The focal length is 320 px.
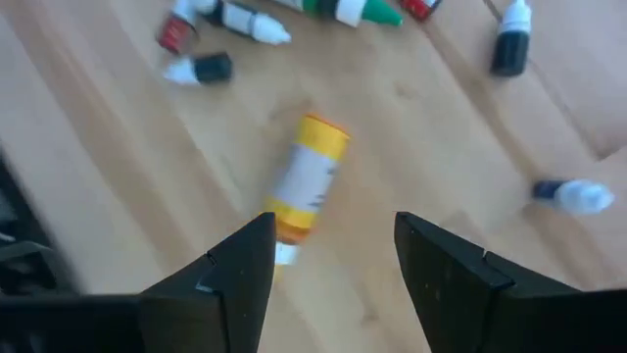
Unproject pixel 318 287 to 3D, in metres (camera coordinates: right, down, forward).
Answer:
(0.004, 0.078, 0.224)

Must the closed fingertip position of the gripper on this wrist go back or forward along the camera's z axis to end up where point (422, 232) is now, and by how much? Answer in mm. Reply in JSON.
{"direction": "back", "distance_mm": 19}

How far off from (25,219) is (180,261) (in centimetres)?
13.1

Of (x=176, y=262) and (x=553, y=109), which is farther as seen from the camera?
(x=176, y=262)

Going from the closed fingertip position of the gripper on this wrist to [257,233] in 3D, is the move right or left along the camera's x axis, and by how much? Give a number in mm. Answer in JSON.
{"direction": "left", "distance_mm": 26}

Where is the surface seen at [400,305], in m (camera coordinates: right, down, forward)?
(0.060, 0.088, 0.218)

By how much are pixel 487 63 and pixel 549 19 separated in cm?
4.6

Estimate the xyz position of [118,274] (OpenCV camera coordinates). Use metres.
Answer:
(-0.149, 0.075, 0.242)

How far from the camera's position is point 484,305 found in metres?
0.064

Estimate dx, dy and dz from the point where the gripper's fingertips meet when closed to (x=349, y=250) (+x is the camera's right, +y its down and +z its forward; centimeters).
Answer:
(1.5, 3.3, 11.2)

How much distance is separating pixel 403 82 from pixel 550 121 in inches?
3.82

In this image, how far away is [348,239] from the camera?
0.725 feet

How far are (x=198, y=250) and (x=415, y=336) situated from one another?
165mm

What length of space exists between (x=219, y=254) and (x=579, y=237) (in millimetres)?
234

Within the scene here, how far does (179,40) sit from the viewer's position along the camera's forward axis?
22.1cm

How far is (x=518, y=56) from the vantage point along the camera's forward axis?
0.191 meters

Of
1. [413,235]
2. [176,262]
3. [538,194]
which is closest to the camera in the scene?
[413,235]

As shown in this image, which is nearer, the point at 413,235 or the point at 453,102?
the point at 413,235

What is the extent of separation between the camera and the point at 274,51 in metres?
0.225

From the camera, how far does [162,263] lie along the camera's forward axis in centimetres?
23.8

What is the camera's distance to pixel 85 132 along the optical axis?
0.243 metres

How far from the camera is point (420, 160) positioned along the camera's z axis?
21.4cm

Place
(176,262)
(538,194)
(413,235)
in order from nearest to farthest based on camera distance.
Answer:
(413,235) < (538,194) < (176,262)

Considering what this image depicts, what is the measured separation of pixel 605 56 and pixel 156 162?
12.22 inches

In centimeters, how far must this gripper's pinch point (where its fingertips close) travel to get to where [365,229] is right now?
11.5

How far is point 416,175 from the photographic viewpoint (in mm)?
215
